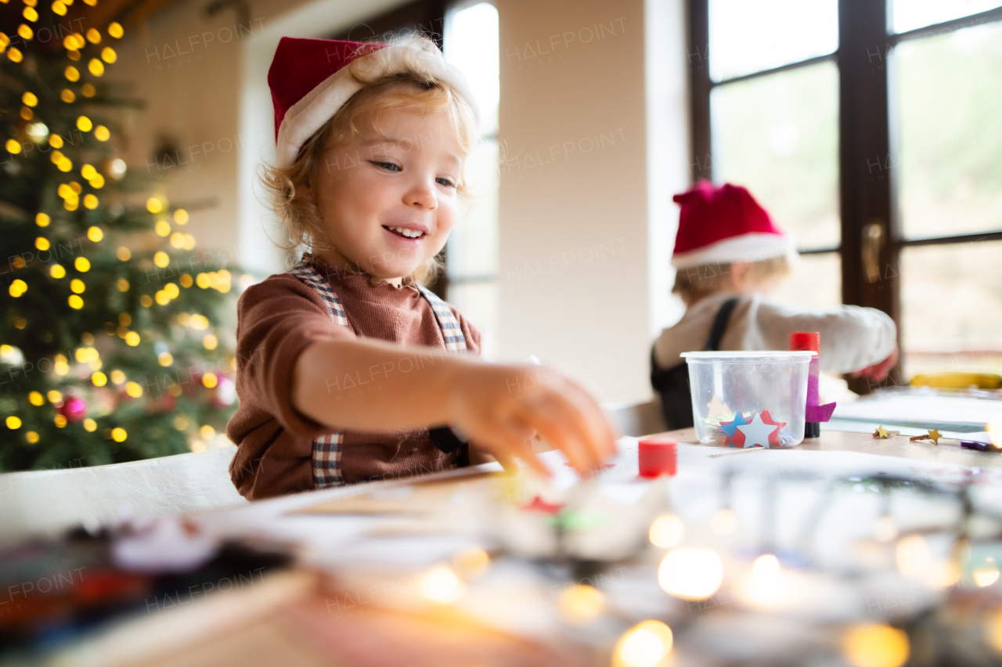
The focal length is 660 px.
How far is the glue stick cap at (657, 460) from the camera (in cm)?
50.8
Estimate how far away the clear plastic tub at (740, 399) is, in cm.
68.2
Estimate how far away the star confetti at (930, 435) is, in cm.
67.5
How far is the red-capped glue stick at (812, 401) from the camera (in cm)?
73.4
